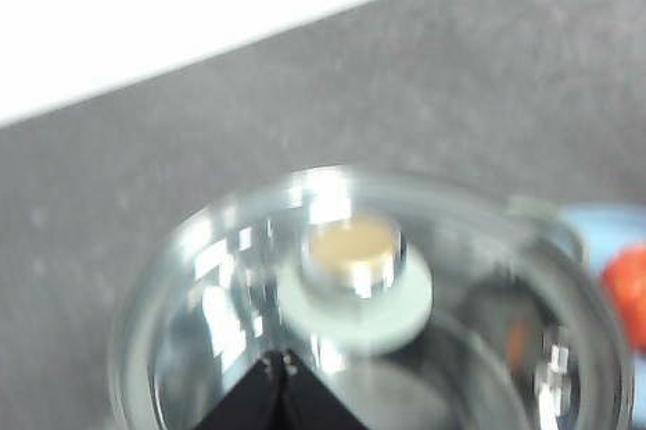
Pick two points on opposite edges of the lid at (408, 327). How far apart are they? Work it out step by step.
Actual span ≈ 24.5 cm
Endpoints: (122, 317), (620, 335)
Span in pixels = √((620 − 122)² + (335 − 317)²) = 498 px
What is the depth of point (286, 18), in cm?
85.4
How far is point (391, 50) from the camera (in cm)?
79.8
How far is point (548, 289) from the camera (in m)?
0.332
